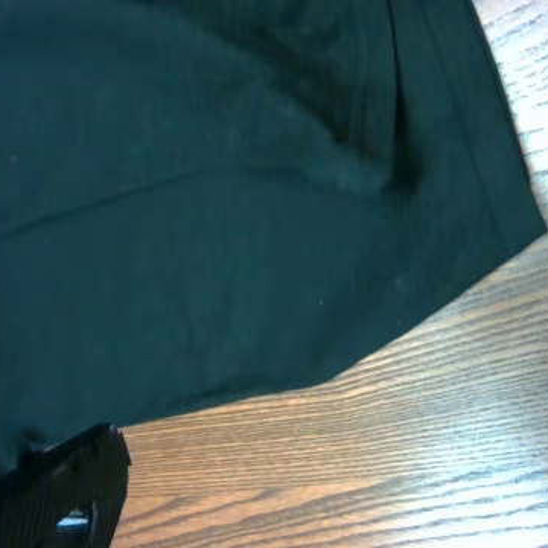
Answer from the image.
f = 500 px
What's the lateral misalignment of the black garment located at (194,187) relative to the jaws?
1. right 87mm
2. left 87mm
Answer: 2. left 87mm
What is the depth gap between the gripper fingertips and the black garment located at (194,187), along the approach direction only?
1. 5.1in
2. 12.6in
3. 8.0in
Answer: 3. 8.0in
